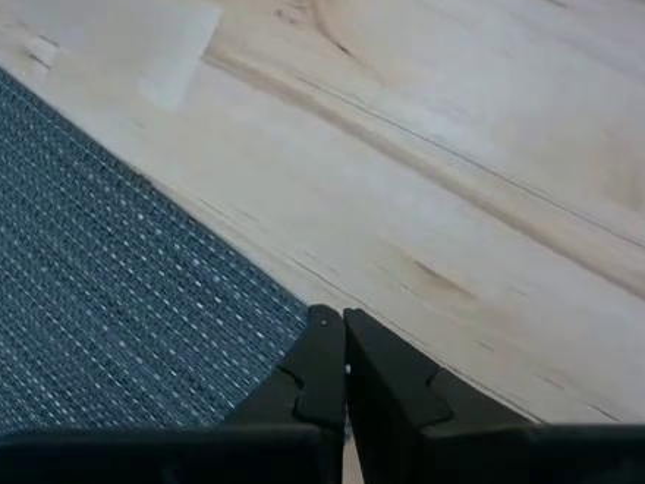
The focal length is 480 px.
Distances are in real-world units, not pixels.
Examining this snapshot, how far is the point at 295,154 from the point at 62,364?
13.5cm

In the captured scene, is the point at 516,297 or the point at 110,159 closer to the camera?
the point at 516,297

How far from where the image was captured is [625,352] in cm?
13.7

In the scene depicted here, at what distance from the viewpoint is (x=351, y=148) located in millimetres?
161

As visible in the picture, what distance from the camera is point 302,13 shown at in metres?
0.17

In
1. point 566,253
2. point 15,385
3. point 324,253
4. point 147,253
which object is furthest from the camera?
point 15,385

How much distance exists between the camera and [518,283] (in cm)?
14.5

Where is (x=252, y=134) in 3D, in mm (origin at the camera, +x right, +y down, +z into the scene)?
(-25, -39, 172)

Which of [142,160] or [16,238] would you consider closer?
[142,160]

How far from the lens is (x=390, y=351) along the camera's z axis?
0.270 ft

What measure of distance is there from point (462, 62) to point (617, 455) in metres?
0.14

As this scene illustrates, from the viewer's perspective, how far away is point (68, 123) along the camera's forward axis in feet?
0.65

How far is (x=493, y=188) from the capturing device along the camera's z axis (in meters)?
0.15

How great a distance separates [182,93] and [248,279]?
0.08 metres

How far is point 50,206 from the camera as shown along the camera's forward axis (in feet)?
0.66

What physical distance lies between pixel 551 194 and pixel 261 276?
0.317ft

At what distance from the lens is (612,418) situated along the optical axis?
0.451ft

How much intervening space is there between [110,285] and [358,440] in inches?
5.46

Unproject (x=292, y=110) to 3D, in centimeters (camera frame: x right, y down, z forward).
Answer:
(-1.1, -4.6, 16.7)

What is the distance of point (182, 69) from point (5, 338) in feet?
0.48

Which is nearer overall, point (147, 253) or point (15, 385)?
point (147, 253)

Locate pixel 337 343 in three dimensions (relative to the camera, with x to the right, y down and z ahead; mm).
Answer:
(3, 18, 86)

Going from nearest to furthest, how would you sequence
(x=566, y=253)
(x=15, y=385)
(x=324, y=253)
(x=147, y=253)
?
1. (x=566, y=253)
2. (x=324, y=253)
3. (x=147, y=253)
4. (x=15, y=385)
